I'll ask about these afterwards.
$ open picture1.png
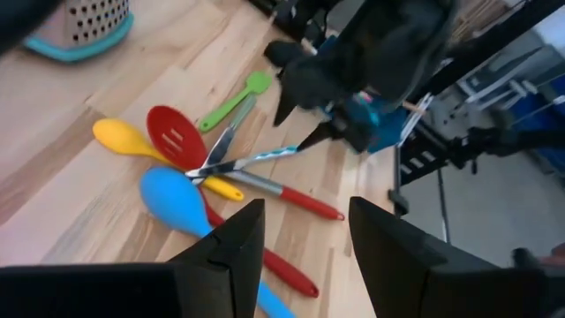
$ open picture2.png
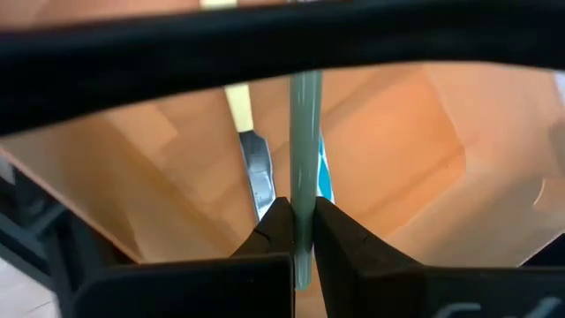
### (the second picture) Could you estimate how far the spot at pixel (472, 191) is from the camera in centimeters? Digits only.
21.2

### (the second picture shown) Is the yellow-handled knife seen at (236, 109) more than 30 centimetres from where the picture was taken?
No

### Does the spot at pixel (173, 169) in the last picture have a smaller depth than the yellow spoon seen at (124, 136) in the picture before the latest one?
Yes

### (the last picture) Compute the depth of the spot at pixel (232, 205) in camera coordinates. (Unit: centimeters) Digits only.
17.6

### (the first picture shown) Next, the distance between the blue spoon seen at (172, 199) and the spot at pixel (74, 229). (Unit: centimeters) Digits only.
9.5

